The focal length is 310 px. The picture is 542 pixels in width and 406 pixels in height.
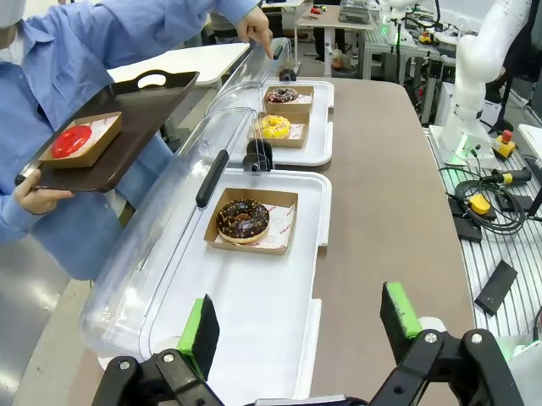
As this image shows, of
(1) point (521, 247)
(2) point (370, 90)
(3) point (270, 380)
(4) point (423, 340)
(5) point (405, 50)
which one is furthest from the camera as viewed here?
(5) point (405, 50)

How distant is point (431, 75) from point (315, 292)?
275.1 cm

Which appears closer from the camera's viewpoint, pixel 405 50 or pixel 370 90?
pixel 370 90

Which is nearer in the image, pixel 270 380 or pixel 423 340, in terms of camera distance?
pixel 423 340

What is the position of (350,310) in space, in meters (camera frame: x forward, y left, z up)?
(0.448, -0.133, -0.157)

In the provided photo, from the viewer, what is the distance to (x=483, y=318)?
552 millimetres

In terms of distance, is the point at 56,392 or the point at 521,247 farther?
the point at 56,392

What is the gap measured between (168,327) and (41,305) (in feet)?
4.78

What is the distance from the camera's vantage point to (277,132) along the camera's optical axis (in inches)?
29.09

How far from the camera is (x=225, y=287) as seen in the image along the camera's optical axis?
0.46 metres

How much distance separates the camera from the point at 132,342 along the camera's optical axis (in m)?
0.39

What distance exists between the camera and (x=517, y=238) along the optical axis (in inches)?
25.56

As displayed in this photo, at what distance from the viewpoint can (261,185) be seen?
63.6 cm

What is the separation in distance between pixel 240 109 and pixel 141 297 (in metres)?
0.36

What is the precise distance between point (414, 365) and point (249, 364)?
1.112 ft

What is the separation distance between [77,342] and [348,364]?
1.46 meters

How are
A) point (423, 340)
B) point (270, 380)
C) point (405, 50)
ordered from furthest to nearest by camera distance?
point (405, 50), point (270, 380), point (423, 340)

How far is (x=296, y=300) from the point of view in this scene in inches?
17.46

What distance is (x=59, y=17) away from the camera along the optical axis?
1.349ft

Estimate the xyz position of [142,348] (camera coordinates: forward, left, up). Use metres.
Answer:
(0.380, 0.172, -0.195)

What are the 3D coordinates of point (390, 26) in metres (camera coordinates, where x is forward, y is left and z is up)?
(2.475, -1.241, 1.802)

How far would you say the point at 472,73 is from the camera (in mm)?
703

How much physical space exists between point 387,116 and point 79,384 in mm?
1024
